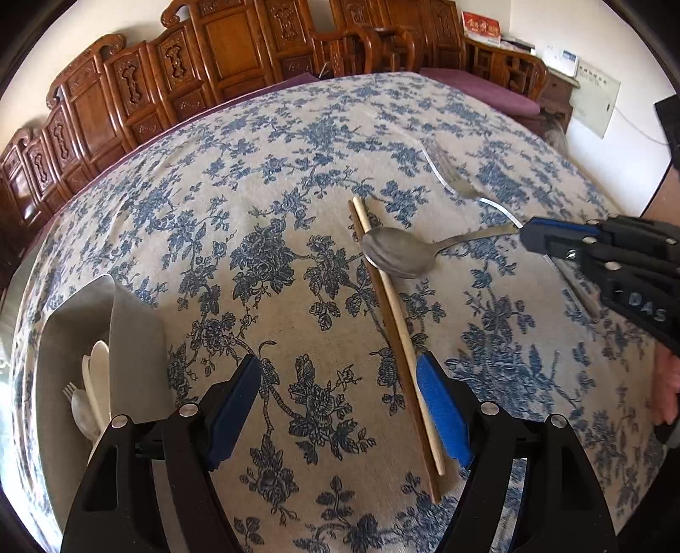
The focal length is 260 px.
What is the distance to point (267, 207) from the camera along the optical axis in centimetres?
20.9

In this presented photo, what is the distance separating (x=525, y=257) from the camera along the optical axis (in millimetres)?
160

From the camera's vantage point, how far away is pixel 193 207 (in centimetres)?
22.3

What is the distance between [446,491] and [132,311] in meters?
0.203

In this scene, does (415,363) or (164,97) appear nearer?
(415,363)

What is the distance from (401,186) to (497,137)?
0.662ft

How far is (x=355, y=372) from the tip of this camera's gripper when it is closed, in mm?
13

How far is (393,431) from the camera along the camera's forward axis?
4.55 inches

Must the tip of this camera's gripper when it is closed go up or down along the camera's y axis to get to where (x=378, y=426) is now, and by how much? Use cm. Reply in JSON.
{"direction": "down", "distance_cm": 3.4}

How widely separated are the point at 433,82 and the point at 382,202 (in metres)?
0.462

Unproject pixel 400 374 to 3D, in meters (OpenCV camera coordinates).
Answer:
(0.032, 0.045, 0.131)

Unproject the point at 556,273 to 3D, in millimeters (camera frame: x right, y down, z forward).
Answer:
(168, -12, 150)

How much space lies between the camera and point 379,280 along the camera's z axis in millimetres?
161

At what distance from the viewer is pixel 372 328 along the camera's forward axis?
0.146 metres

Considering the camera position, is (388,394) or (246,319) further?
(246,319)

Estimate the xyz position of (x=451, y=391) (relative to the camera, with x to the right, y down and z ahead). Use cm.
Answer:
(4.1, 3.7, 8.4)

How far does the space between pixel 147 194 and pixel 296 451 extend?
1.158 feet

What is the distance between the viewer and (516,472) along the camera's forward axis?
0.298 feet

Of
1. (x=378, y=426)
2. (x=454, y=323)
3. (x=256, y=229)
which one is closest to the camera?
(x=378, y=426)

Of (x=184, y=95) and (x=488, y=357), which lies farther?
(x=184, y=95)

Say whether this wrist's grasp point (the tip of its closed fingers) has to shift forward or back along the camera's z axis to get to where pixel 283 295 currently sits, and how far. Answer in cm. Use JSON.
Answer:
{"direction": "forward", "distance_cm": 3.1}

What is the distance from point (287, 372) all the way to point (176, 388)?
7.7 cm

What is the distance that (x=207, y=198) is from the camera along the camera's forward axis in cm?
23.0

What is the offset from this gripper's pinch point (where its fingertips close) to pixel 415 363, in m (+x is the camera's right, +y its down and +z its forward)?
(0.041, 0.005, 0.001)

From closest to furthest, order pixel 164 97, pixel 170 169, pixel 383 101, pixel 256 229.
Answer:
pixel 256 229 < pixel 170 169 < pixel 383 101 < pixel 164 97

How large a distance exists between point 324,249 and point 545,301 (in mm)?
162

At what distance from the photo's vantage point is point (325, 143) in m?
0.260
